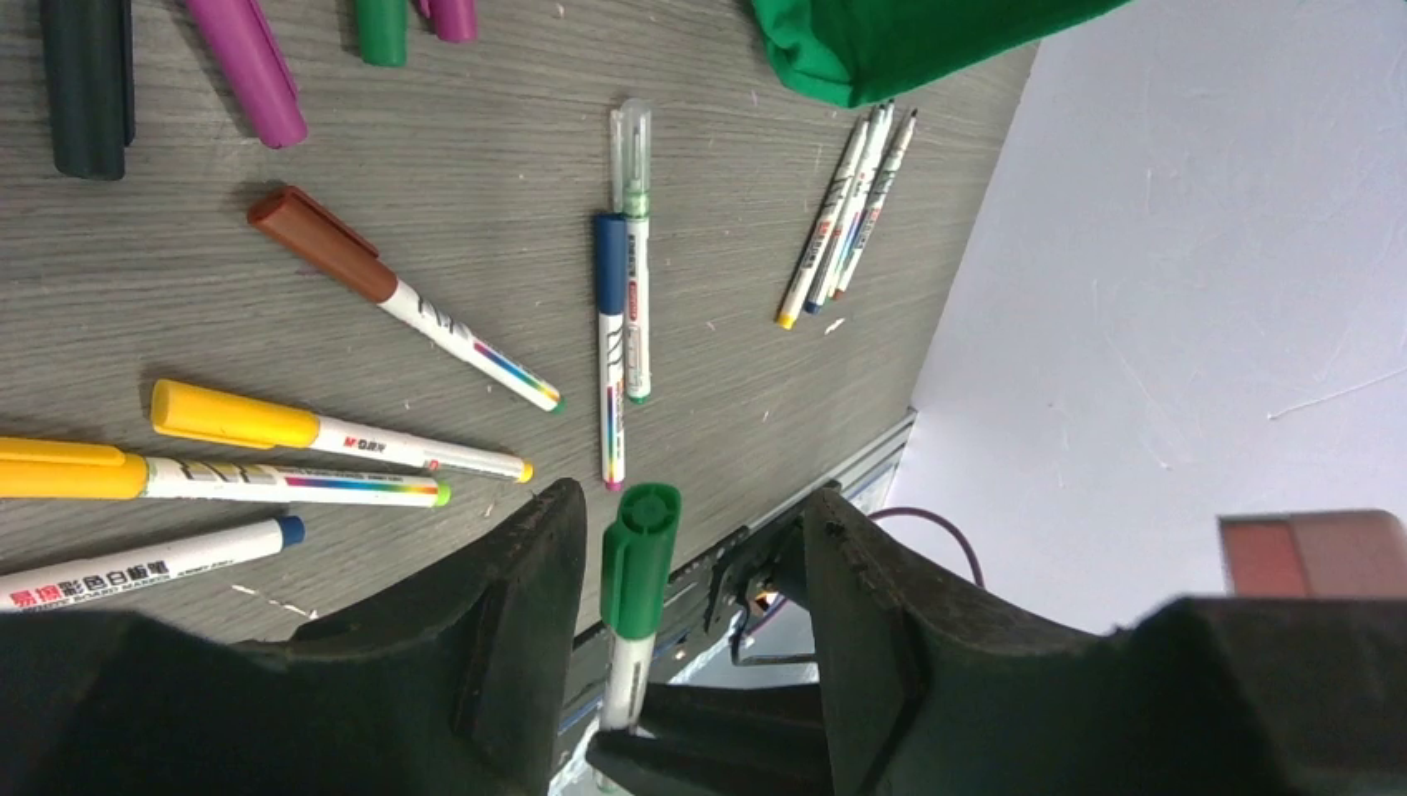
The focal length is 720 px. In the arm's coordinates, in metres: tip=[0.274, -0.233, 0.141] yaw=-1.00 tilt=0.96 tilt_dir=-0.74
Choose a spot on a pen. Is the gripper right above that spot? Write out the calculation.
Pen: pixel (291, 216)
Going straight down, the gripper lands at: (346, 309)
Offset right in the picture ≈ -0.011 m
Offset up in the picture ≈ 0.035 m
Picture right, in the arm's axes = (cos(yaw), sin(yaw)) = (cos(-1.00), sin(-1.00)) = (0.540, -0.841)
Picture up, in the arm's axes = (-sin(yaw), cos(yaw)) = (0.841, 0.540)
Move = offset right × picture right + offset up × picture up = -0.011 × (0.540, -0.841) + 0.035 × (0.841, 0.540) = (0.023, 0.028) m
Target = tip + move = (0.274, -0.233) + (0.023, 0.028) = (0.297, -0.205) m
Length of the move = √(0.023² + 0.028²) = 0.036 m
Lined up (within 0.02 m)? 0.036 ≥ 0.02, so no
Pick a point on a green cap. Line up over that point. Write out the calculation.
Green cap: pixel (637, 543)
Going straight down, the gripper lands at: (346, 309)
Offset right in the picture ≈ -0.021 m, ignoring height (the point only appears right of the landing spot because of the viewpoint)
Offset up in the picture ≈ 0.005 m, ignoring height (the point only appears below the landing spot because of the viewpoint)
Picture right, in the arm's axes = (cos(yaw), sin(yaw)) = (cos(-1.00), sin(-1.00)) = (0.540, -0.841)
Picture up, in the arm's axes = (-sin(yaw), cos(yaw)) = (0.841, 0.540)
Move = offset right × picture right + offset up × picture up = -0.021 × (0.540, -0.841) + 0.005 × (0.841, 0.540) = (-0.007, 0.020) m
Target = tip + move = (0.274, -0.233) + (-0.007, 0.020) = (0.267, -0.213) m
Length of the move = √((-0.007)² + 0.020²) = 0.021 m
Already lined up (within 0.02 m)? 0.021 ≥ 0.02, so no
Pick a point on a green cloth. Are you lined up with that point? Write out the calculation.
Green cloth: pixel (856, 50)
Going straight down, the gripper lands at: (346, 309)
Offset right in the picture ≈ 0.232 m
Offset up in the picture ≈ 0.035 m
Picture right, in the arm's axes = (cos(yaw), sin(yaw)) = (cos(-1.00), sin(-1.00)) = (0.540, -0.841)
Picture up, in the arm's axes = (-sin(yaw), cos(yaw)) = (0.841, 0.540)
Move = offset right × picture right + offset up × picture up = 0.232 × (0.540, -0.841) + 0.035 × (0.841, 0.540) = (0.155, -0.176) m
Target = tip + move = (0.274, -0.233) + (0.155, -0.176) = (0.429, -0.409) m
Length of the move = √(0.155² + (-0.176)²) = 0.235 m
Lined up (within 0.02 m)? 0.235 ≥ 0.02, so no
